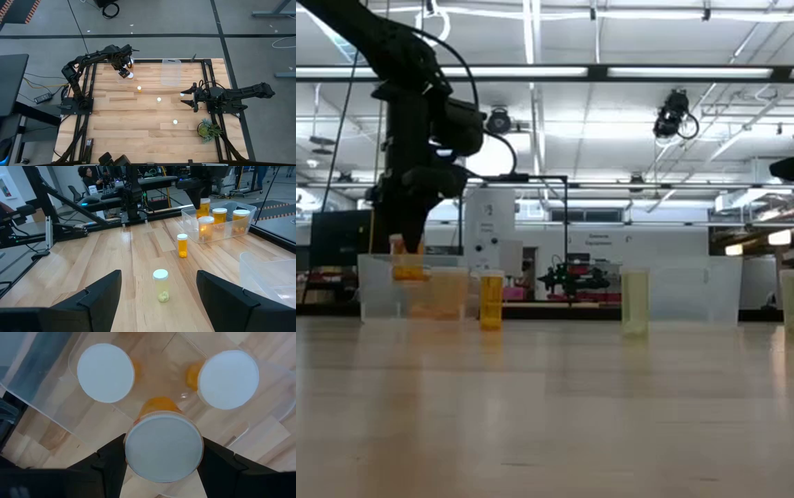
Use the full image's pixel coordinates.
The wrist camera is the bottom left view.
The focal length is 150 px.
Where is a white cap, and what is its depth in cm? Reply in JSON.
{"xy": [163, 446], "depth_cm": 7.7}
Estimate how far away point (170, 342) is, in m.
0.17
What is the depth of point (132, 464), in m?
0.08
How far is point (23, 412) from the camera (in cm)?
20.1
